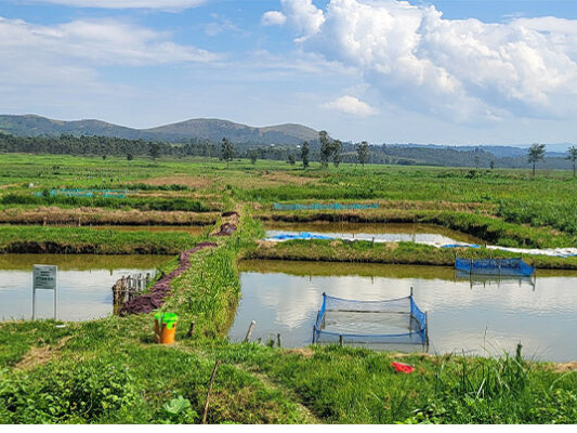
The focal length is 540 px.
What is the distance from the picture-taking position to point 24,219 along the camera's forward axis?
31.2m

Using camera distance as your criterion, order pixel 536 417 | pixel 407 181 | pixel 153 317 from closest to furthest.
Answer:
1. pixel 536 417
2. pixel 153 317
3. pixel 407 181

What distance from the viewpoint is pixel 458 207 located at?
38980 millimetres

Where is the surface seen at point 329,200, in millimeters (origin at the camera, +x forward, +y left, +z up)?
(42913, -3241, 1238)

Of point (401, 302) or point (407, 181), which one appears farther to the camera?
point (407, 181)

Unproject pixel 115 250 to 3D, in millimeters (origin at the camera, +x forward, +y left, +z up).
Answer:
(24571, 7859, -1547)

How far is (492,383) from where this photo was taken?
7.09 m

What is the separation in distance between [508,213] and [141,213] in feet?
75.3

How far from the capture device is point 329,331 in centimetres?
1425

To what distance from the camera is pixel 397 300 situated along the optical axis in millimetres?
15175

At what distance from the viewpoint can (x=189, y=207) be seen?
121ft

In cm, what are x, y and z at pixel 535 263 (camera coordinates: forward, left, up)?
(2290, -1034, -197)

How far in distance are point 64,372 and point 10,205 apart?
103 feet

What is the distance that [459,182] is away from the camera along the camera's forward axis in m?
64.7

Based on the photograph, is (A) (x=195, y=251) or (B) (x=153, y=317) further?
(A) (x=195, y=251)

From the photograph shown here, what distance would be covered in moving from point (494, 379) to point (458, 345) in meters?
6.69

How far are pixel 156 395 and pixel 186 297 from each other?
6.94 m

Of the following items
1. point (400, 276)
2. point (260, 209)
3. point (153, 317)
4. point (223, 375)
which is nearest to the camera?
point (223, 375)

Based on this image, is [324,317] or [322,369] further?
[324,317]

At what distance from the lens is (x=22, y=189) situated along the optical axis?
43.3m

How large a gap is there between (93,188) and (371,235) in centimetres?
2756

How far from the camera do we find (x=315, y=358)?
33.9ft

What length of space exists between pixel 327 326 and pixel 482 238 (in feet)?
61.5
